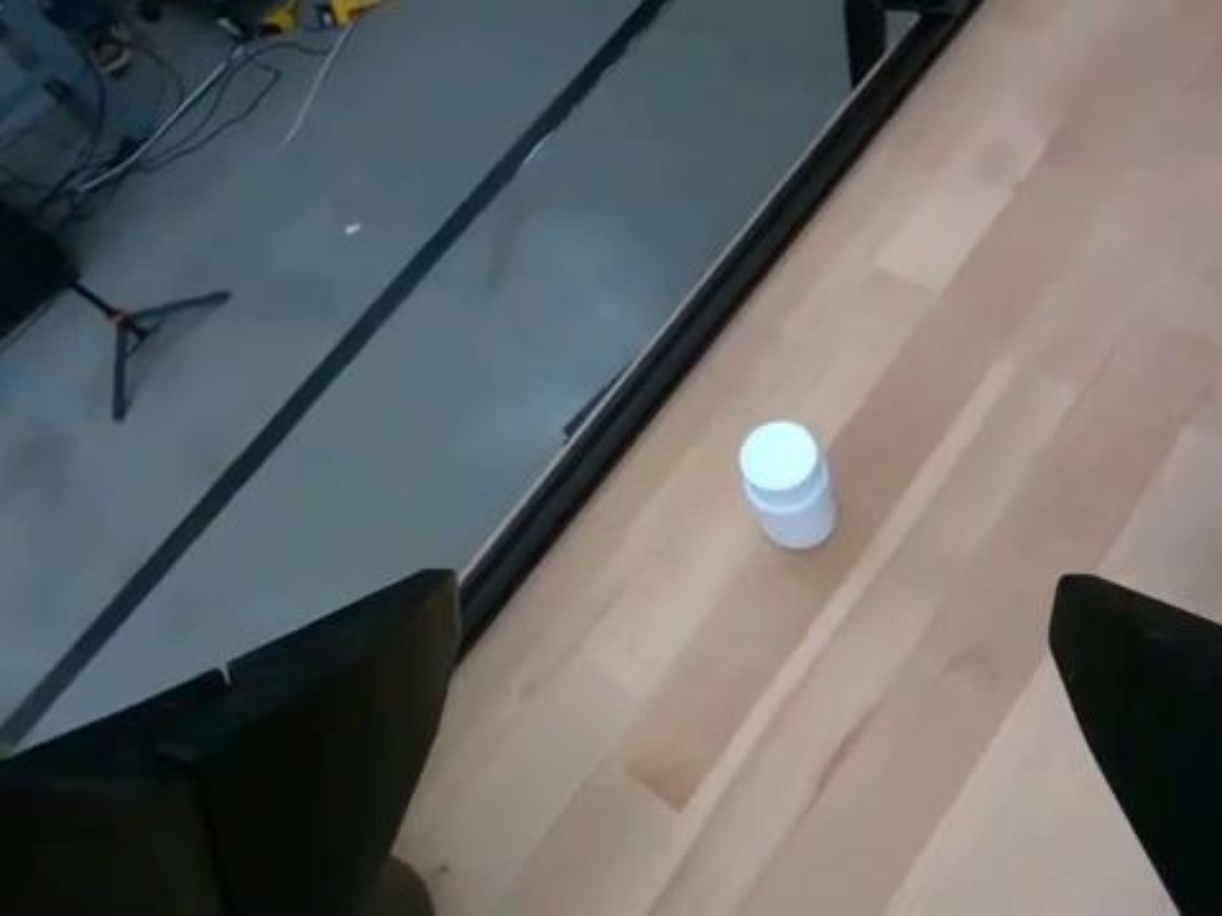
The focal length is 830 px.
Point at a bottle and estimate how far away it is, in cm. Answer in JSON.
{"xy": [784, 460], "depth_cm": 37.9}
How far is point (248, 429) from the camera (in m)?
1.855
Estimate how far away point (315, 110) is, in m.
2.398
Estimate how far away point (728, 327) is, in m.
0.510
